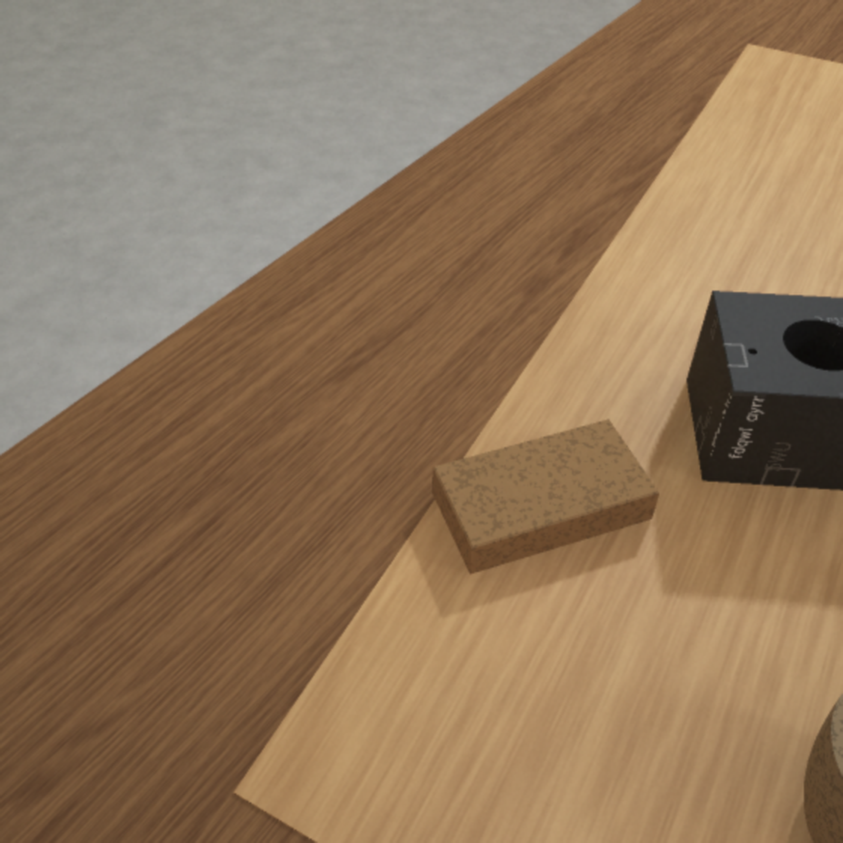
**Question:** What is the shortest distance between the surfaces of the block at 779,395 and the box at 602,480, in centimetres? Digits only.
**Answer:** 3.3

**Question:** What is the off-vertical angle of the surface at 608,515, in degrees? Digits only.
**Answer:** 1

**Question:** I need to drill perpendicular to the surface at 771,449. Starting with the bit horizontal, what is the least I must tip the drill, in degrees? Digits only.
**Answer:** 0

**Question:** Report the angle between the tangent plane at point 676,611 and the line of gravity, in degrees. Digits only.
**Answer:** 90

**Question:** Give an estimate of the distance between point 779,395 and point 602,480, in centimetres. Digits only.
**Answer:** 7.9

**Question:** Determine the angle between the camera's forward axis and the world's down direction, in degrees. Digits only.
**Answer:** 43

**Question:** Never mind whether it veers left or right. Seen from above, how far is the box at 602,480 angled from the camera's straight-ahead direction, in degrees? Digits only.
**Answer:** 71

